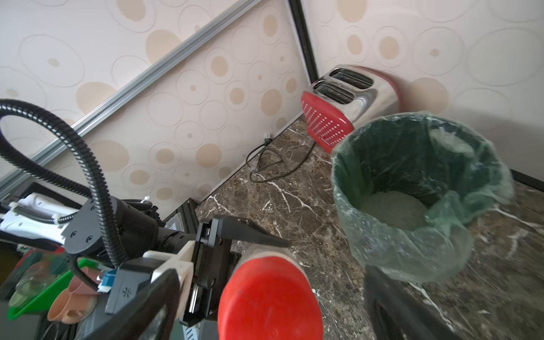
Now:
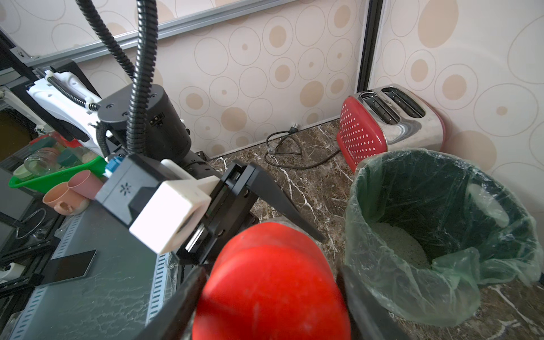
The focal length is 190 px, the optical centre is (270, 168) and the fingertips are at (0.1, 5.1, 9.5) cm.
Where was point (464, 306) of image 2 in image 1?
[461, 249]
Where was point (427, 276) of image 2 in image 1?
[422, 235]
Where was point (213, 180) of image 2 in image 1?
[189, 246]
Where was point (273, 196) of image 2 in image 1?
[243, 233]
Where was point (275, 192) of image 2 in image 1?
[243, 228]
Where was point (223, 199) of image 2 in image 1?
[204, 255]
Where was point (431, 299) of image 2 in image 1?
[432, 255]
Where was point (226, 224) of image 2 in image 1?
[214, 273]
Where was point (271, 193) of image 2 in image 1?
[240, 231]
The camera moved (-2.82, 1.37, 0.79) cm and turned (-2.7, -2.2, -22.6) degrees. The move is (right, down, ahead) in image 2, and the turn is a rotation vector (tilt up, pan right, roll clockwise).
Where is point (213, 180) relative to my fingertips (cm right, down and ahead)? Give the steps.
Same point in image 1: (189, 246)
Lens distortion: small, but non-square pixels can throw off triangulation
Estimated depth ≈ 16.4 cm
Right of the camera ≈ -5.0 cm
Down from the camera ≈ 0.9 cm
Offset = (right, down, depth) - fingertips = (-5.0, 0.9, 16.4) - (0.1, 5.1, 9.5) = (-5.1, -4.2, 6.9) cm
Between the fingers? no
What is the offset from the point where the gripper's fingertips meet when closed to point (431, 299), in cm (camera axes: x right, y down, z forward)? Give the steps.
Same point in image 1: (432, 255)
Lens distortion: small, but non-square pixels can throw off triangulation
Estimated depth ≈ 19.5 cm
Right of the camera ≈ 16.4 cm
Down from the camera ≈ 12.6 cm
Offset = (right, down, depth) - fingertips = (16.4, 12.6, 19.5) - (0.1, 5.1, 9.5) = (16.3, 7.5, 10.0) cm
Between the fingers? no
